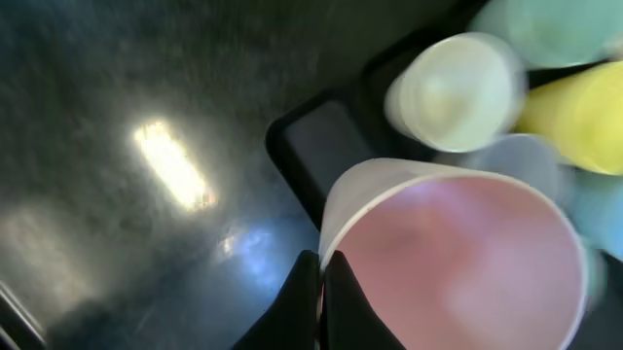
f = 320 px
Can you tell how far the spot at pixel column 127, row 101 is from the camera?
27.7 cm
At what distance from the camera does the spot at pixel column 125, row 136 appear?
28.0 cm
For the spot at pixel column 127, row 41 and the spot at pixel column 468, row 318, whose distance to the camera is larger?
the spot at pixel column 127, row 41
Camera-to-spot at pixel column 455, row 332 range?
13.2 cm
How far away does the spot at pixel column 70, row 51 sit from the point where this was shot?
26.7 cm
Estimate the distance between the camera and the spot at pixel column 376, row 332.
6.2 cm
How far is the spot at pixel column 125, row 136 to the spot at pixel column 127, row 41?
8.2 cm
